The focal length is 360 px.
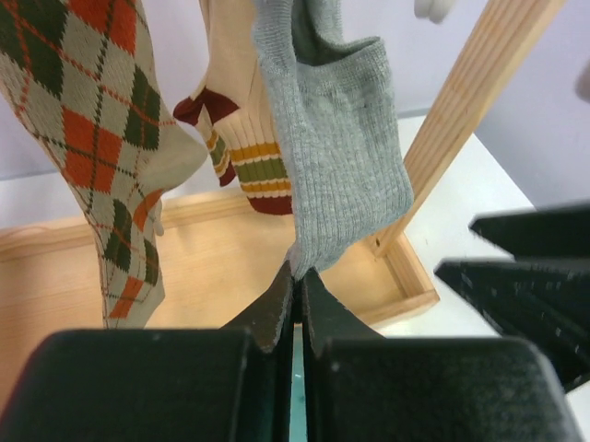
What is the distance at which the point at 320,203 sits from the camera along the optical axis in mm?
132

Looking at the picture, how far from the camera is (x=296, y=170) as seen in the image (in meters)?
0.128

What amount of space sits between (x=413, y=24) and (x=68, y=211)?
613mm

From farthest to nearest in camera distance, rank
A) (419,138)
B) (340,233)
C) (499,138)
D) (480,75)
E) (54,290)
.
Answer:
1. (499,138)
2. (54,290)
3. (419,138)
4. (480,75)
5. (340,233)

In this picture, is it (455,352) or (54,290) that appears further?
(54,290)

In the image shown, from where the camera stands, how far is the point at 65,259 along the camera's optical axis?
0.464 meters

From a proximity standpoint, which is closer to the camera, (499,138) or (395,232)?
(395,232)

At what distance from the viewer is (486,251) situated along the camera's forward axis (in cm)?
57.6

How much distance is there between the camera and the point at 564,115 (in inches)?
24.28

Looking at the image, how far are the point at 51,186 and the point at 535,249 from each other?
1.978ft

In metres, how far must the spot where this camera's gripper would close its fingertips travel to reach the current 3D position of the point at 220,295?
0.344

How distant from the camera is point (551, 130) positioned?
0.643 metres

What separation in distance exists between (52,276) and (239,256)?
0.770 ft

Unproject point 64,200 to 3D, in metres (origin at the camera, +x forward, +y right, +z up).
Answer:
(0.518, -0.342, 0.032)

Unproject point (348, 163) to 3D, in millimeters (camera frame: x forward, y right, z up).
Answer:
(143, 19, 23)

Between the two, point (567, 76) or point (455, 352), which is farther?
point (567, 76)

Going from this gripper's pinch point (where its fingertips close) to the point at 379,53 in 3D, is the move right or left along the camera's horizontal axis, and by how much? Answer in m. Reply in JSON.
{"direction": "right", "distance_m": 0.032}

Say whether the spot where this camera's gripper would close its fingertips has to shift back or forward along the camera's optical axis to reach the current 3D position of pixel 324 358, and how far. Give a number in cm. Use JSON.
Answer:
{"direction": "back", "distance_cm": 10.8}

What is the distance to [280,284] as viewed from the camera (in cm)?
11.9

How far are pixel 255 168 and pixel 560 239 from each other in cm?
29.2

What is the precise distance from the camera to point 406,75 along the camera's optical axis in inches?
26.94

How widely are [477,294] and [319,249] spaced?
108mm

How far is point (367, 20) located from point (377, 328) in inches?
18.10

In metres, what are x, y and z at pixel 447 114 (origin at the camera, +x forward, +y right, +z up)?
(0.339, 0.139, 0.102)

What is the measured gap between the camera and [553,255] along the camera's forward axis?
0.233 m

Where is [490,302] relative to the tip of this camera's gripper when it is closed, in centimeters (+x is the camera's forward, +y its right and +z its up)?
(3.8, 10.1, -2.3)

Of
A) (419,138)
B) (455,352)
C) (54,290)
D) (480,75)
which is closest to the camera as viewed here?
(455,352)
